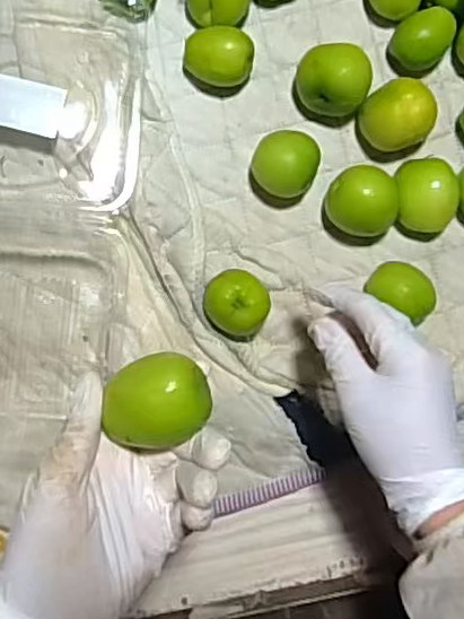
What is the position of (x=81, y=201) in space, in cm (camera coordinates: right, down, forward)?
(-12.0, -8.6, 55.4)

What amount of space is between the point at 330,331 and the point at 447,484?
0.11m

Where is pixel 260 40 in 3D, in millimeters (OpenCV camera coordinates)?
(24, -226, 572)

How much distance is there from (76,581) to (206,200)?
302 millimetres

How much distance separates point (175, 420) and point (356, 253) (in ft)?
0.85

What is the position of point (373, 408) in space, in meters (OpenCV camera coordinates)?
(0.081, 0.055, 0.430)

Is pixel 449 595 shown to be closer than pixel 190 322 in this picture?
Yes

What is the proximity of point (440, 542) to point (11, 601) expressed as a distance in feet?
0.72

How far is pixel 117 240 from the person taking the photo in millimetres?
556

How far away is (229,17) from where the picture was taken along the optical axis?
1.778 ft

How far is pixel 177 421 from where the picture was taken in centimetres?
37.1

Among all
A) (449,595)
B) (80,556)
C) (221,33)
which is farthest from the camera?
(221,33)

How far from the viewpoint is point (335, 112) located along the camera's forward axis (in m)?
0.54

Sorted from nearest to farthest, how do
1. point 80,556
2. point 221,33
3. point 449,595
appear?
1. point 80,556
2. point 449,595
3. point 221,33

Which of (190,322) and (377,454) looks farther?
(190,322)

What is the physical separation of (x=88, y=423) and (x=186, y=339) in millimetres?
193

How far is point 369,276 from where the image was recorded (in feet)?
1.86

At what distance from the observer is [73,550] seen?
358mm

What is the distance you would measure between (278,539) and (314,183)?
0.911 ft

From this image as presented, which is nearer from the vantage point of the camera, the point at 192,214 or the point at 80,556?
the point at 80,556

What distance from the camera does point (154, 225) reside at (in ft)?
1.74

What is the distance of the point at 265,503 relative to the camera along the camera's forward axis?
0.58m

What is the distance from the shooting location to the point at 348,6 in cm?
57.0
